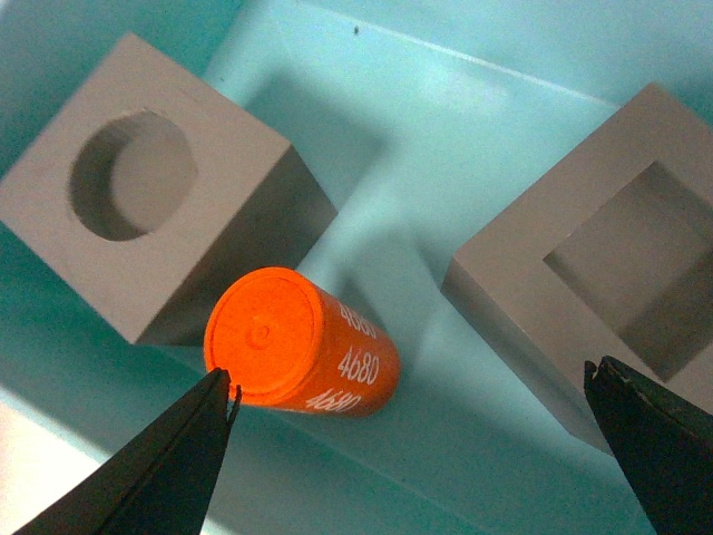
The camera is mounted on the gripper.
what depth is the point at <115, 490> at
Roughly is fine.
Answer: 6 cm
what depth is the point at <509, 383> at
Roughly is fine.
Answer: 21 cm
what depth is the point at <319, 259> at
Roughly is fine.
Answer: 23 cm
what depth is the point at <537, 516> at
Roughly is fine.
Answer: 19 cm
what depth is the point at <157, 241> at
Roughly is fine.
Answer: 16 cm
